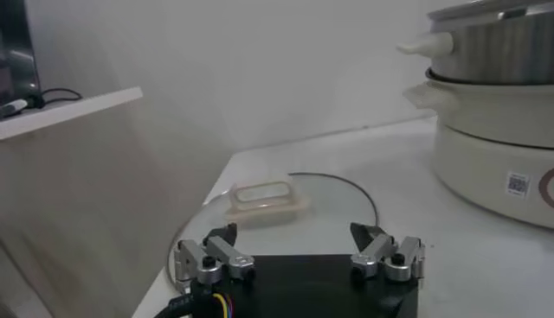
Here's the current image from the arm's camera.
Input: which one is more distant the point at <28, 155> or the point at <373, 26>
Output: Farther: the point at <28, 155>
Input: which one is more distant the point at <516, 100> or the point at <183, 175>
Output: Farther: the point at <183, 175>
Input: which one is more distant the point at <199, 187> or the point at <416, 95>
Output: Farther: the point at <199, 187>
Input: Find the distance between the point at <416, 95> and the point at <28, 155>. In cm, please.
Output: roughly 93.8 cm
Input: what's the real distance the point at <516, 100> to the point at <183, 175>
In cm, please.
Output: Best guess: 68.9 cm.
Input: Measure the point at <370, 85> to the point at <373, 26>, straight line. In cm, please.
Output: Roughly 12.0 cm.
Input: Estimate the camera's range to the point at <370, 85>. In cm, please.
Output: The point at <370, 85> sits about 63.3 cm away.
